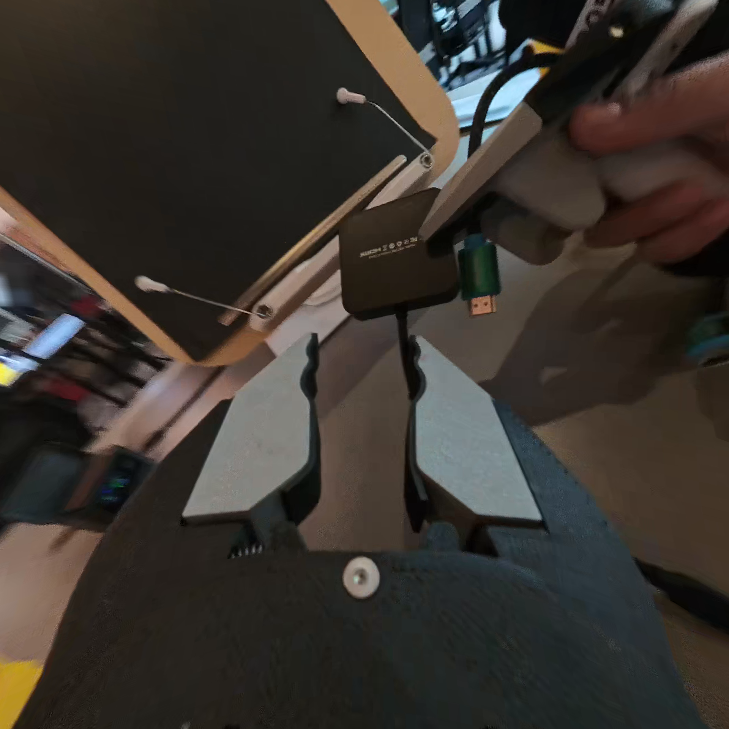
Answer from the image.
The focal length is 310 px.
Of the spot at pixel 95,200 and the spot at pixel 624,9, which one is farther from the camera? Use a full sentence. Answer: Of the spot at pixel 624,9 and the spot at pixel 95,200, the camera is farther from the spot at pixel 95,200.
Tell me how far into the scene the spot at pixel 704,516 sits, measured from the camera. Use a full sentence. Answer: The spot at pixel 704,516 lies at roughly 12.6 cm from the camera.
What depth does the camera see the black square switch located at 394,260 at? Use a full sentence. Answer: In this image, the depth of the black square switch located at 394,260 is roughly 15.9 cm.
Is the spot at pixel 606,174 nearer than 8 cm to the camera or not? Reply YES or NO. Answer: NO
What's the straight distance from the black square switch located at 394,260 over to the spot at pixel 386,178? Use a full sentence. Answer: In the real scene, the black square switch located at 394,260 and the spot at pixel 386,178 are separated by 15.6 cm, point to point.
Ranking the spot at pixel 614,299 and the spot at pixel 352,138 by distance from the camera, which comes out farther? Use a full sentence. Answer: Of the spot at pixel 614,299 and the spot at pixel 352,138, the one sitting further away is the spot at pixel 352,138.
